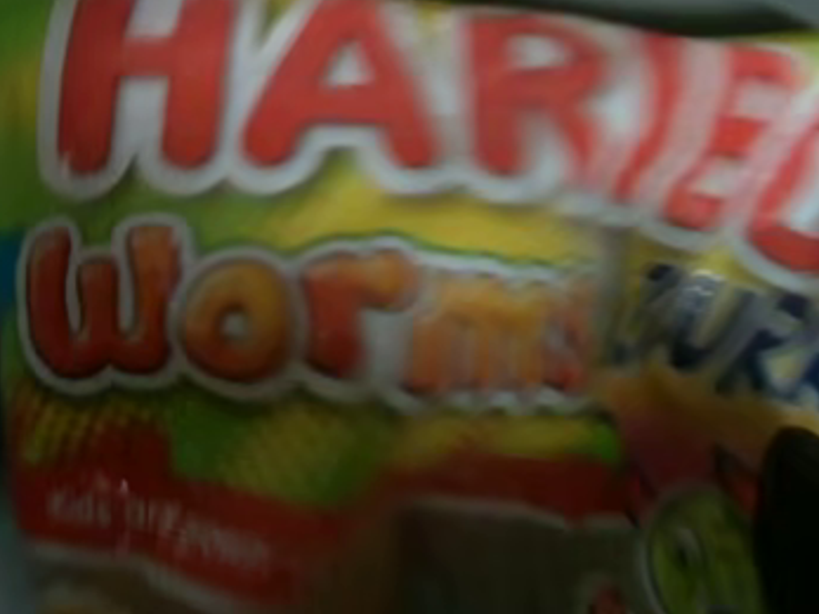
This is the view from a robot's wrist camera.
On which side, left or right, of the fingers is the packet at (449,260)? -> right
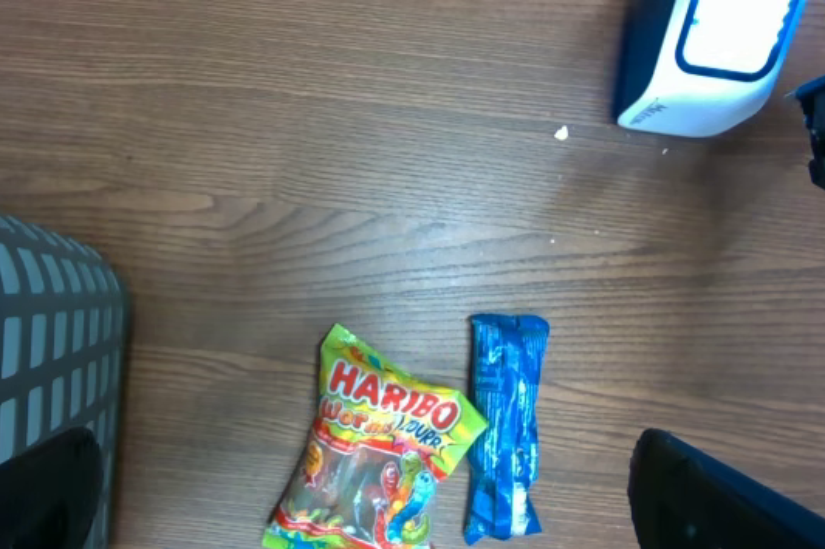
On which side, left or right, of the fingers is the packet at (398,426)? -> right
